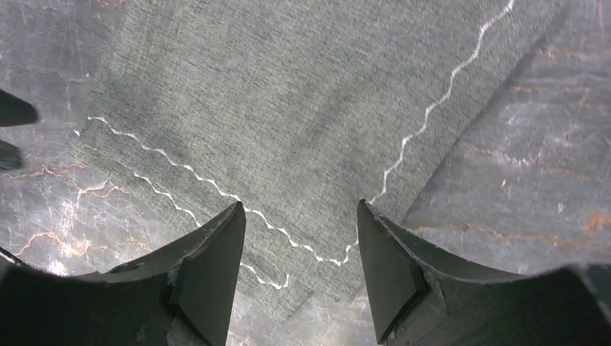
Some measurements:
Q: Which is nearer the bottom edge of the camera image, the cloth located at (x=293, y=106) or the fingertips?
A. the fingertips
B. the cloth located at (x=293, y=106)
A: A
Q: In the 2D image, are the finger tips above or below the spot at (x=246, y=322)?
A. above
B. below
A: A
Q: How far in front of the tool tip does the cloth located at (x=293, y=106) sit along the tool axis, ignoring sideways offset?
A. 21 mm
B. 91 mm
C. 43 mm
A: B
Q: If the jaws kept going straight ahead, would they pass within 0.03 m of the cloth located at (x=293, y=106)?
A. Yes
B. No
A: A
